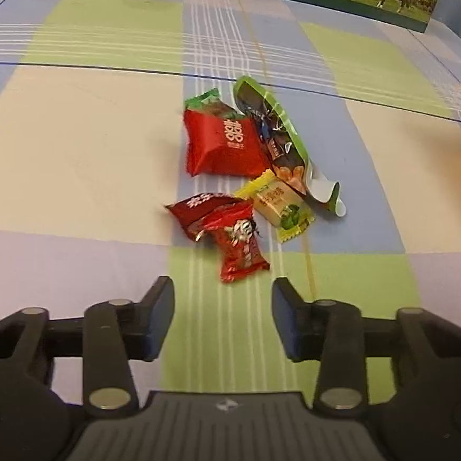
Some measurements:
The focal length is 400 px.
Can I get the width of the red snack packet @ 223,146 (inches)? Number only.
1.3

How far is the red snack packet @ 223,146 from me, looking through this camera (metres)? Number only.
0.234

